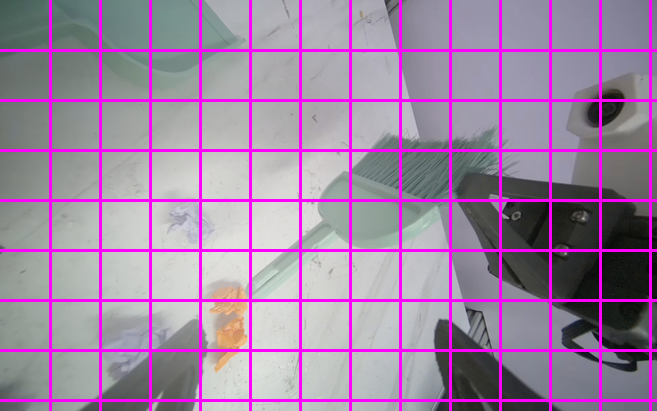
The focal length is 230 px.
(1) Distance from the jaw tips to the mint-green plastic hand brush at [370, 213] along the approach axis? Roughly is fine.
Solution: About 8 cm, forward only.
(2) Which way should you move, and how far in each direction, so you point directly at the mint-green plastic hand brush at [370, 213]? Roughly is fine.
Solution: Shift 3 cm right and 1 cm up.
